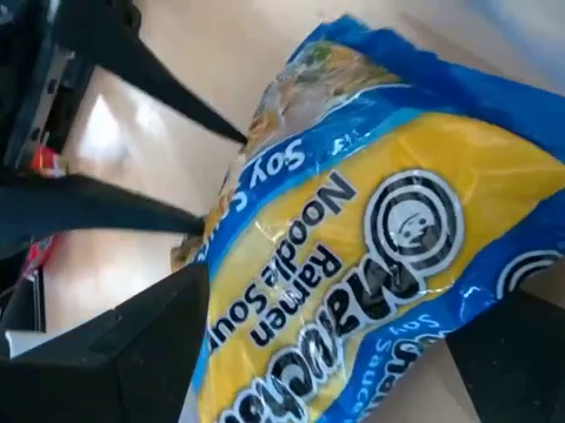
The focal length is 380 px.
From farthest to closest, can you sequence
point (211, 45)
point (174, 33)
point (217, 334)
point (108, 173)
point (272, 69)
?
point (108, 173) → point (174, 33) → point (211, 45) → point (272, 69) → point (217, 334)

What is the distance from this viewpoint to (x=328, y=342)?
0.09 meters

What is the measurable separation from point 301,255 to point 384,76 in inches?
2.17

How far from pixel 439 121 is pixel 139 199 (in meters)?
0.12

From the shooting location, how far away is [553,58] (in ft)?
0.33

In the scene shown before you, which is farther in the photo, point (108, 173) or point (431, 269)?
point (108, 173)

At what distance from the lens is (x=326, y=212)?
0.09 m

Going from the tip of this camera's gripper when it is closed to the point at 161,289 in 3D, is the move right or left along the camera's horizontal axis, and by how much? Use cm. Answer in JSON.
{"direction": "left", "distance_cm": 3.7}

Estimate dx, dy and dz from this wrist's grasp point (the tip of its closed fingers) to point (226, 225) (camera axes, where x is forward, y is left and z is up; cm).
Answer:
(0.9, 2.8, 1.5)

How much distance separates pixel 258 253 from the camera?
0.11 m

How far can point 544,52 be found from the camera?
10.1 cm

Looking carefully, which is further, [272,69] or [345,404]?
[272,69]

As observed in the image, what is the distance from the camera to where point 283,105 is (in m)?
0.13

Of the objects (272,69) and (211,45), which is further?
(211,45)

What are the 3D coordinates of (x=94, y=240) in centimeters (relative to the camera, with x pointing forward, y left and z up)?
(34.6, 17.0, -2.6)

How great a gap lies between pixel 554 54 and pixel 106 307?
0.31m

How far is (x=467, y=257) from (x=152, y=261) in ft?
0.71

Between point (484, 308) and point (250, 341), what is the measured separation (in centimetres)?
6.1

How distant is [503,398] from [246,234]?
0.07 meters

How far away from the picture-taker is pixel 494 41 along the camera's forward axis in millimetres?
112

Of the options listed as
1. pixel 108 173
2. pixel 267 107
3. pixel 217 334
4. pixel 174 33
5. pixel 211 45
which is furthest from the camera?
pixel 108 173

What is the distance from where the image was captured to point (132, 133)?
32.1 centimetres

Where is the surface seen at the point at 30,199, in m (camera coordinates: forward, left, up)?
(0.136, 0.090, 0.004)

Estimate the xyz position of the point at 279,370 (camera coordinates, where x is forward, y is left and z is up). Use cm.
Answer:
(10.2, 0.1, -4.2)

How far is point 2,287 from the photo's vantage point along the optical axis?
174 mm

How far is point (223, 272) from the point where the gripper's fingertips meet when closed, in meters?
0.03

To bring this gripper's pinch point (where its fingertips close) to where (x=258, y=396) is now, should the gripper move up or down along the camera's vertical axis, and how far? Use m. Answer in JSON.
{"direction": "down", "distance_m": 0.033}
